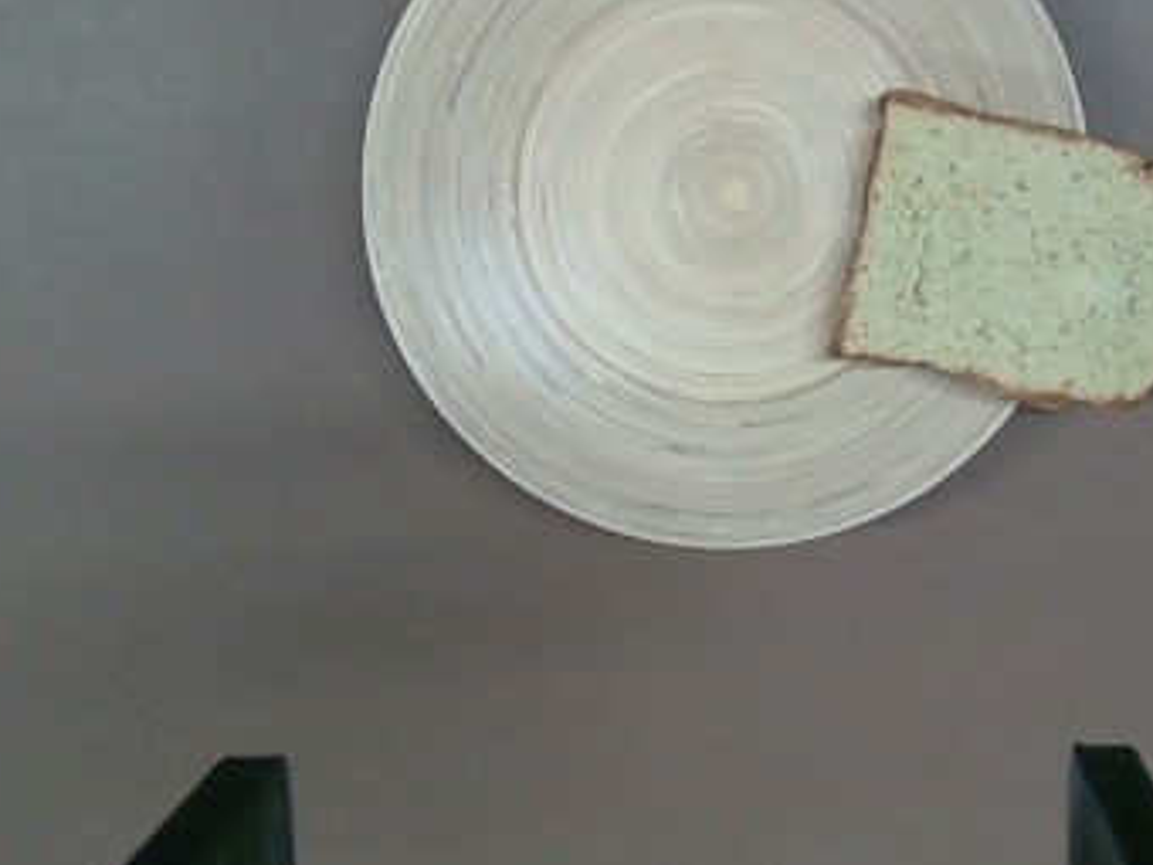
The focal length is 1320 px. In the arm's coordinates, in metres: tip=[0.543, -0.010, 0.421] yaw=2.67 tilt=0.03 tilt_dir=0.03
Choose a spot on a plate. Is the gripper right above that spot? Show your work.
Plate: pixel (635, 76)
Where the gripper would land: (773, 323)
Gap right in the picture ≈ -0.057 m
Gap up in the picture ≈ 0.109 m
Picture right, in the arm's axes = (cos(yaw), sin(yaw)) = (cos(2.67), sin(2.67)) = (-0.891, 0.454)
Picture up, in the arm's axes = (-sin(yaw), cos(yaw)) = (-0.454, -0.891)
Move = gap right * picture right + gap up * picture up = -0.057 * (-0.891, 0.454) + 0.109 * (-0.454, -0.891) = (0.001, -0.123) m
New position = tip + move = (0.543, -0.010) + (0.001, -0.123) = (0.544, -0.133) m
Length of the move = sqrt(0.001^2 + (-0.123)^2) = 0.123 m
Lined up (within 0.02 m)? 0.123 >= 0.02, so no
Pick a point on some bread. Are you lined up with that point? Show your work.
Bread: pixel (1025, 262)
Where the gripper would land: (773, 323)
Gap right in the picture ≈ 0.104 m
Gap up in the picture ≈ 0.028 m
Picture right, in the arm's axes = (cos(yaw), sin(yaw)) = (cos(2.67), sin(2.67)) = (-0.891, 0.454)
Picture up, in the arm's axes = (-sin(yaw), cos(yaw)) = (-0.454, -0.891)
Move = gap right * picture right + gap up * picture up = 0.104 * (-0.891, 0.454) + 0.028 * (-0.454, -0.891) = (-0.105, 0.022) m
New position = tip + move = (0.543, -0.010) + (-0.105, 0.022) = (0.438, 0.012) m
Length of the move = sqrt((-0.105)^2 + 0.022^2) = 0.107 m
Lined up (within 0.02 m)? 0.107 >= 0.02, so no
